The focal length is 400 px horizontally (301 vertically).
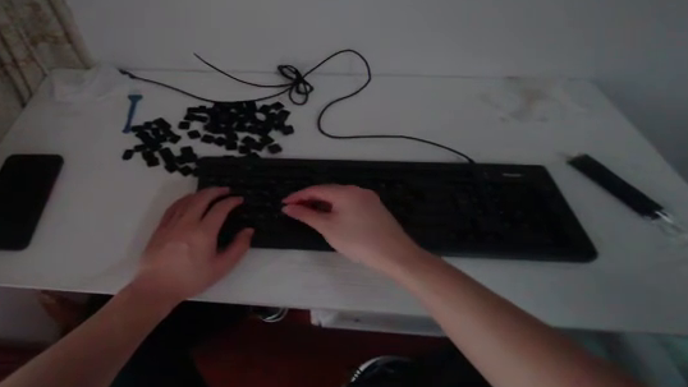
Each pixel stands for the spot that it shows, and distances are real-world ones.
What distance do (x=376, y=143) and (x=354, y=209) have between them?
7.77 inches

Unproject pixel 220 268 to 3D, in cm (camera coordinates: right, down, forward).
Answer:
(-12.2, 9.9, 41.3)

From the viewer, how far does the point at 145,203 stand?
0.452 m

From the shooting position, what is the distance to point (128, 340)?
34.2cm

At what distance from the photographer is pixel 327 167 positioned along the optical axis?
527mm

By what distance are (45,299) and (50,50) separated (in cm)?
65.2

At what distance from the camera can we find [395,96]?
622 millimetres

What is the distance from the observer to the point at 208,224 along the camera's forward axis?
1.337 feet

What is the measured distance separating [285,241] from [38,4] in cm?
51.3

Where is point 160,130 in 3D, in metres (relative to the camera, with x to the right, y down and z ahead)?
(-0.251, -0.110, 0.513)

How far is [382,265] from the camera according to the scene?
38.3 cm

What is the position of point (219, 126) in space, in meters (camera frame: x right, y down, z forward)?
(-0.169, -0.120, 0.537)

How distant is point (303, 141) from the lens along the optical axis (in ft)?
1.788

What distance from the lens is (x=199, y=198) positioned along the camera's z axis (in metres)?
0.425

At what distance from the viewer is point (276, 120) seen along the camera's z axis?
22.06 inches
